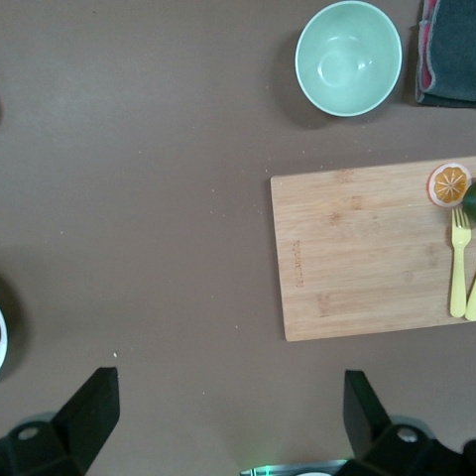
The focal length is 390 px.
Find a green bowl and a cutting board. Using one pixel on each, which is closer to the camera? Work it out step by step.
Green bowl: at (349, 45), depth ≈ 45.4 cm
Cutting board: at (364, 247), depth ≈ 52.2 cm
Compare the depths: 45.4 < 52.2
Closer to the camera: green bowl
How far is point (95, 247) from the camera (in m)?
0.531
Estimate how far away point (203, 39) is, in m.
0.467
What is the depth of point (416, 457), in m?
0.095
